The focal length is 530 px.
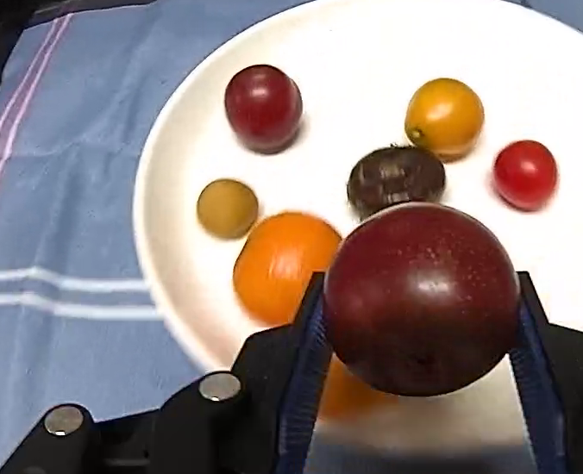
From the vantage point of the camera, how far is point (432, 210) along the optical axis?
0.105m

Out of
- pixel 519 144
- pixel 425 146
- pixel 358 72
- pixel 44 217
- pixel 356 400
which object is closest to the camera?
pixel 356 400

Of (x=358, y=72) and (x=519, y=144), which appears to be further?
(x=358, y=72)

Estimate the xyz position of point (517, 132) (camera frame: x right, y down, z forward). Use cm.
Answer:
(11.7, -5.4, 25.4)

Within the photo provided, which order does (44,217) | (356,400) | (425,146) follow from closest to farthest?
(356,400) → (425,146) → (44,217)

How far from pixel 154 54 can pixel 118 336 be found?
0.185 m

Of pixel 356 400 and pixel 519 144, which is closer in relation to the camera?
pixel 356 400

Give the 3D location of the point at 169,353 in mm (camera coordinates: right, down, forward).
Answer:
(-53, 49, 217)

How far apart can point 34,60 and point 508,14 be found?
1.059 ft

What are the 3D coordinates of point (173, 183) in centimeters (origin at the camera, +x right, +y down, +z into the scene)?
(-5.5, -2.3, 24.1)

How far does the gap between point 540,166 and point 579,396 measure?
0.161 meters

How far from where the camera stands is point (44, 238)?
0.827 ft

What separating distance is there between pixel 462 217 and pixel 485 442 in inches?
3.44

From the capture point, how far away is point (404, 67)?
0.284 metres

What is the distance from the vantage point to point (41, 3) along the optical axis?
1.137ft

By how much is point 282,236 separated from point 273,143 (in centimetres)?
8.1

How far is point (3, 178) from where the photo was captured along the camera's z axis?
0.279m

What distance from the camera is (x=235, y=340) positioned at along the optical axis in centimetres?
19.8

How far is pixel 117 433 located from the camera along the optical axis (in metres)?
0.086

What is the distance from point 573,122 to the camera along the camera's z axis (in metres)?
0.246

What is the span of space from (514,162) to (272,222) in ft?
0.356

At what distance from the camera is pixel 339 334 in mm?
104

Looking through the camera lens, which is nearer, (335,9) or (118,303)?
(118,303)
